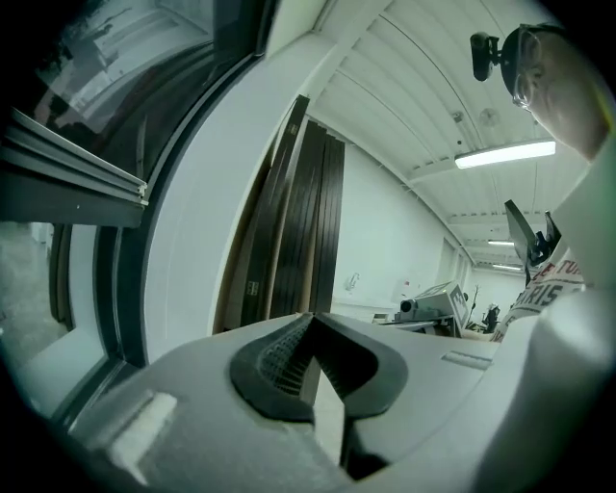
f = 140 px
I want the one farther from the camera, the surface at (x=404, y=279) or the surface at (x=262, y=128). Reply in plain English.
Comparing the surface at (x=262, y=128) and the surface at (x=404, y=279), the more distant object is the surface at (x=404, y=279).
Judging by depth only, is the surface at (x=195, y=313) nearer to the viewer than the surface at (x=411, y=286)?
Yes.
How far into the scene is the surface at (x=381, y=183), counting from the camera? Reply in plain English.
In this image, the depth of the surface at (x=381, y=183) is roughly 198 cm.
Camera distance of the surface at (x=381, y=195)? Reply in plain English.
The range from the camera to the surface at (x=381, y=195) is 198 cm.
What's the depth to the surface at (x=192, y=228)? Reply in plain English.
Along the camera's viewing axis, the surface at (x=192, y=228) is 37 cm out.
Next, the distance between the surface at (x=195, y=313) and the surface at (x=404, y=279). Reply in plain English.
distance from the surface at (x=195, y=313) to the surface at (x=404, y=279) is roughly 250 cm
